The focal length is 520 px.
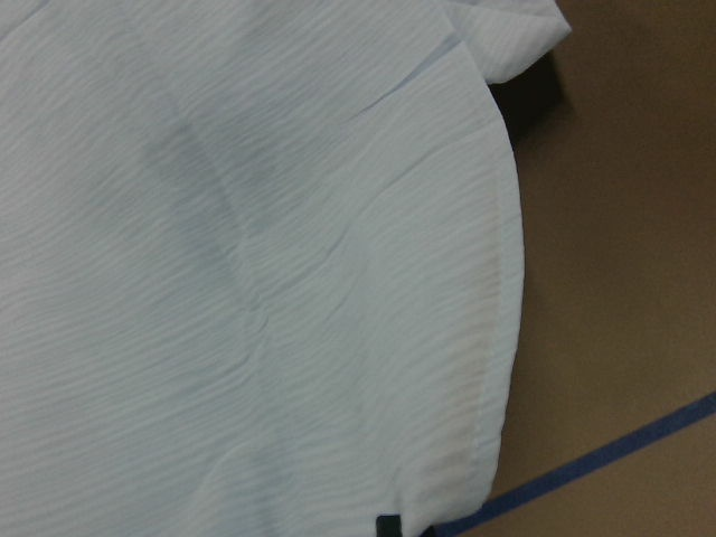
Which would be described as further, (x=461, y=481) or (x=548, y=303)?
(x=548, y=303)

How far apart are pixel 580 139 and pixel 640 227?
5.4 cm

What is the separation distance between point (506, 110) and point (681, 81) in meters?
0.084

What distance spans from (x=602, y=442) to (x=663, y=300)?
0.081 m

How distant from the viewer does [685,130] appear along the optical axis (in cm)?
25.5

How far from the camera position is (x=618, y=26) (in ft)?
0.842

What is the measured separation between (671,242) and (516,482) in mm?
151

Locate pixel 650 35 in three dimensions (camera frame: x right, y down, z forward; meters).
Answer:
(0.144, -0.114, 0.254)

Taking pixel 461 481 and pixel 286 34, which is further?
pixel 286 34

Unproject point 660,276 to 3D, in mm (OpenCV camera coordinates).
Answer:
(153, 5, 263)

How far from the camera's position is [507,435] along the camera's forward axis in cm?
28.4

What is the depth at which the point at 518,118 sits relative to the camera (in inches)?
10.61

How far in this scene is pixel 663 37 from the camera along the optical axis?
25.3 cm

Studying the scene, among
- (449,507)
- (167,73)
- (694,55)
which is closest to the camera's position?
(449,507)

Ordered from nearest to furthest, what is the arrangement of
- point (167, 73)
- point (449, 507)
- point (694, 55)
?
1. point (449, 507)
2. point (694, 55)
3. point (167, 73)

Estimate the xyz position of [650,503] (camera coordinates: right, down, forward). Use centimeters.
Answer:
(15.1, 12.3, 26.6)

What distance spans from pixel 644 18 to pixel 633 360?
172mm

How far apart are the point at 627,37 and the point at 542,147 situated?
0.066 metres

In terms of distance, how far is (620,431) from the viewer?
10.69 inches

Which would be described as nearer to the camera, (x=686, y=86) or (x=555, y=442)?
(x=686, y=86)

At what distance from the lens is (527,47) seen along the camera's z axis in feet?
0.858

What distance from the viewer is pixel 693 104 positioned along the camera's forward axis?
253mm

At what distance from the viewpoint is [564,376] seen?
0.276m
